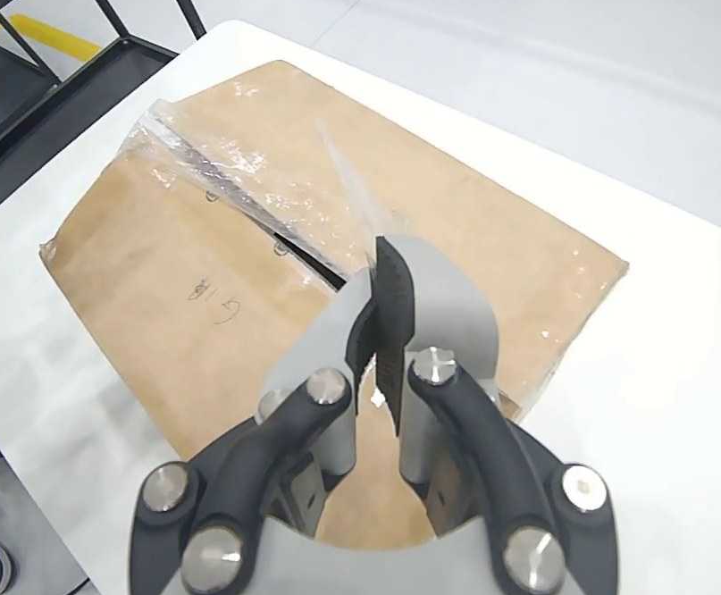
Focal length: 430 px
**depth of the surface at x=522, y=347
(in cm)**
roughly 22.3 cm

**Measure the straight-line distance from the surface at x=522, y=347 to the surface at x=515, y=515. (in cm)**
roughly 17.1 cm

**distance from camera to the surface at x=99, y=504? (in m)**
roughly 0.402 m

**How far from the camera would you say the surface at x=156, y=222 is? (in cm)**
roughly 28.4 cm

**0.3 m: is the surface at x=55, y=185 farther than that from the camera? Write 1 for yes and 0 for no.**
1

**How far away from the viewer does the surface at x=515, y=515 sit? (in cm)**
roughly 6.4 cm

